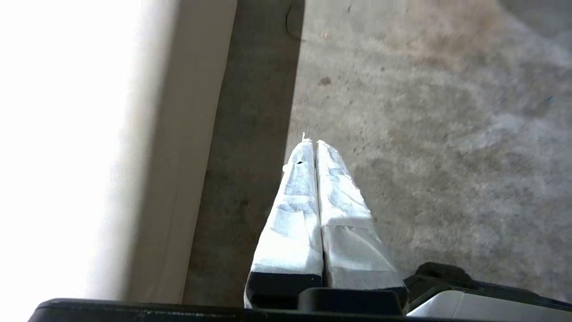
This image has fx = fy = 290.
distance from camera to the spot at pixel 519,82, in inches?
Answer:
Depth: 27.0 inches.
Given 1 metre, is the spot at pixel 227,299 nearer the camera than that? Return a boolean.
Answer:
True
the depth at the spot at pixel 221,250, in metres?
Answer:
Maybe 0.616 metres.
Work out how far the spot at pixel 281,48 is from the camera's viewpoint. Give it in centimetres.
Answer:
Maybe 67.1 centimetres.
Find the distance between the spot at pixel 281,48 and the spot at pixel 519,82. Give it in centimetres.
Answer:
It comes to 57.3 centimetres.
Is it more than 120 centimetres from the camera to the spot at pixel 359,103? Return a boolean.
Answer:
False
